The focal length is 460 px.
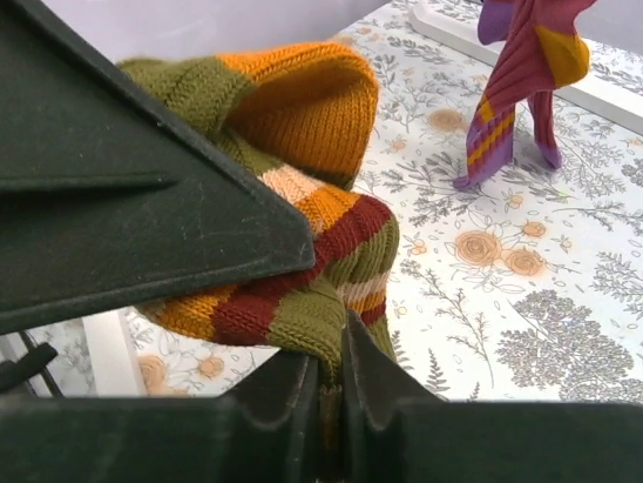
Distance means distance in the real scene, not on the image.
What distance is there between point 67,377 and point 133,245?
34.7 centimetres

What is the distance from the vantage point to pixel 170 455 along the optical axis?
3.8 centimetres

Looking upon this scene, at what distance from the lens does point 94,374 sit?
35.8 centimetres

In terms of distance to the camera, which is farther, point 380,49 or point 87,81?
point 380,49

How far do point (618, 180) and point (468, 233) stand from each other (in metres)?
0.16

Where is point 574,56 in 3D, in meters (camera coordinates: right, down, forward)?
(0.159, -0.116, 0.288)

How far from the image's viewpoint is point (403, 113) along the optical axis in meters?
0.54

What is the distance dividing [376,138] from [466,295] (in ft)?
0.72

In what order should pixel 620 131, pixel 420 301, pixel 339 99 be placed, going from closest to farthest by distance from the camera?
1. pixel 339 99
2. pixel 420 301
3. pixel 620 131

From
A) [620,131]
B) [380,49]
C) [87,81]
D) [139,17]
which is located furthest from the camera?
[380,49]

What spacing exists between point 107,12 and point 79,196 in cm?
50.4

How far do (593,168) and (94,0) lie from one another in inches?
20.83

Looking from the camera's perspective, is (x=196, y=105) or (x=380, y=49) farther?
(x=380, y=49)

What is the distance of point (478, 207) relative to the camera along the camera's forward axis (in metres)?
0.43

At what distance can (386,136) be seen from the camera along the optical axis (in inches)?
20.25

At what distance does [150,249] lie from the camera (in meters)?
0.09

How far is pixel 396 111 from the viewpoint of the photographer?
54.1cm

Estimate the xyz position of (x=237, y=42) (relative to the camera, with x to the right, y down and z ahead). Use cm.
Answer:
(-10.8, -25.6, 60.9)

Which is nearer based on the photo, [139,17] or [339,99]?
[339,99]

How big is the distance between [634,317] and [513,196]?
0.489ft

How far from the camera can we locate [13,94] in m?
0.08

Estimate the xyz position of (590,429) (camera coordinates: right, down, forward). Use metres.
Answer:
(0.020, 0.014, 0.032)

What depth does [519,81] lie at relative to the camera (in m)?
0.33
